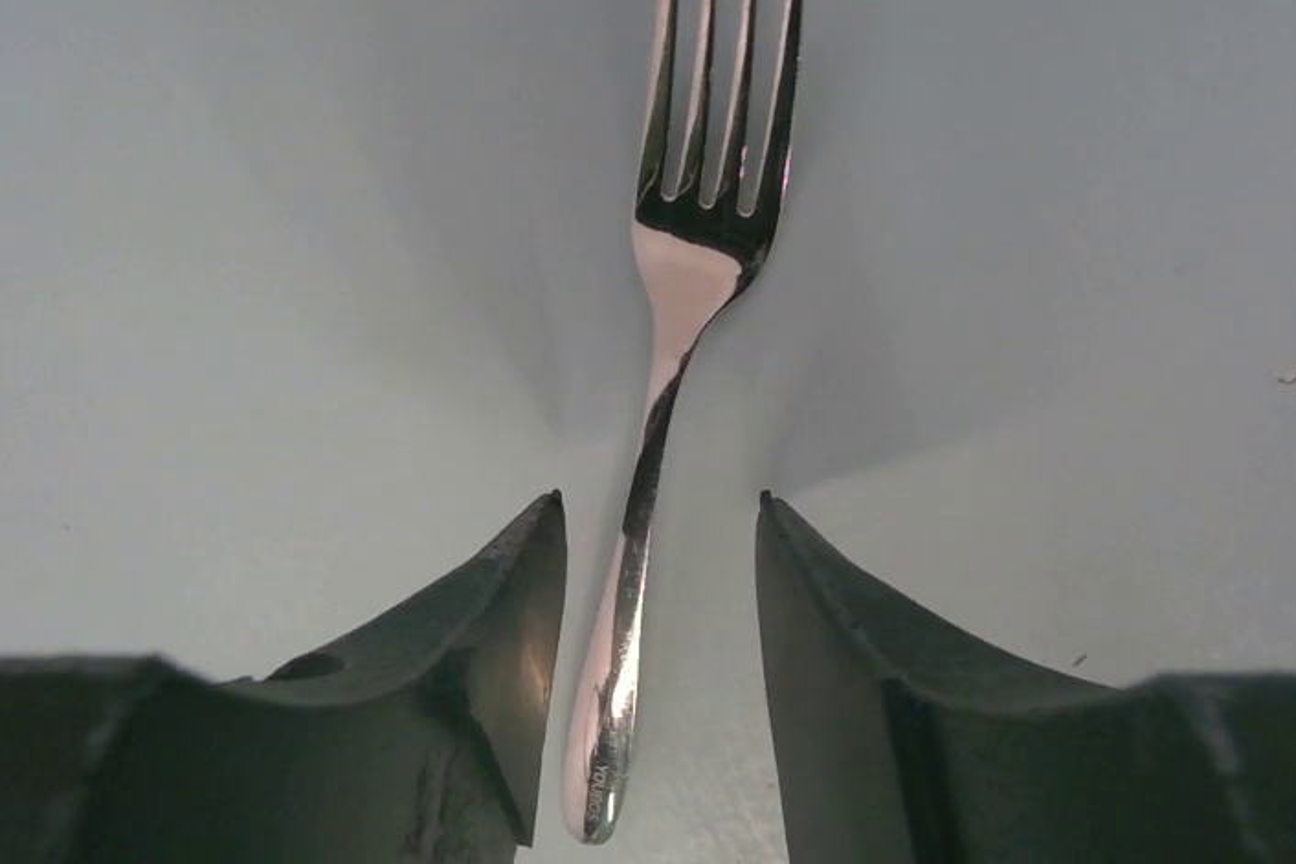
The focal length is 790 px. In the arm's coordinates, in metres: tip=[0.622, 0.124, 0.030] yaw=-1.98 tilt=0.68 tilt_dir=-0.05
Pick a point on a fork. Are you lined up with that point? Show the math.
Fork: pixel (702, 235)
Spot straight below the gripper: (675, 493)
Gap right in the picture ≈ 0.005 m
Gap up in the picture ≈ 0.050 m
Picture right, in the arm's axes = (cos(yaw), sin(yaw)) = (cos(-1.98), sin(-1.98)) = (-0.398, -0.917)
Picture up, in the arm's axes = (-sin(yaw), cos(yaw)) = (0.917, -0.398)
Move = gap right × picture right + gap up × picture up = 0.005 × (-0.398, -0.917) + 0.050 × (0.917, -0.398) = (0.044, -0.024) m
Goal = tip + move = (0.622, 0.124) + (0.044, -0.024) = (0.666, 0.100) m
Length of the move = √(0.044² + (-0.024)²) = 0.050 m
Lined up (within 0.02 m)? 0.050 ≥ 0.02, so no
